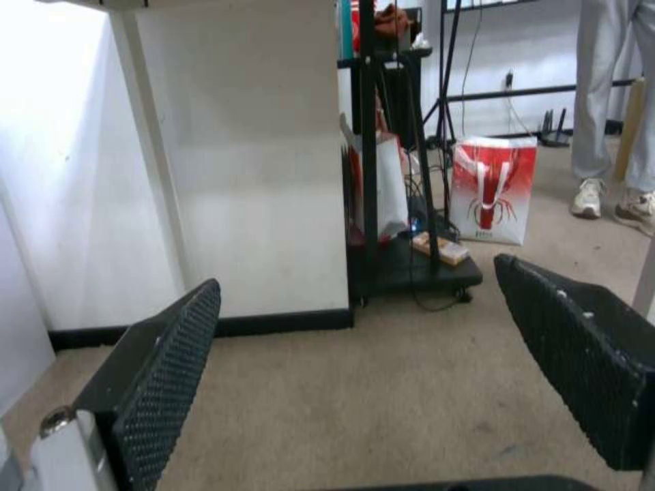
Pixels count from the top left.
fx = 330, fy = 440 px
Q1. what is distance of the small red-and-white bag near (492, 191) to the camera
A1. 1.265 metres

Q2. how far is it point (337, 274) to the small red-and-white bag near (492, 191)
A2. 0.727 metres

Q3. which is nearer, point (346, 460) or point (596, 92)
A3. point (346, 460)

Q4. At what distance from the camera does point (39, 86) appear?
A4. 0.777 metres

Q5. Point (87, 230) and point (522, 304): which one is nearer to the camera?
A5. point (522, 304)

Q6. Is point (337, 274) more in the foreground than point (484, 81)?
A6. yes

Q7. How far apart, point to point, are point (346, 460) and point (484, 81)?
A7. 2.753 metres

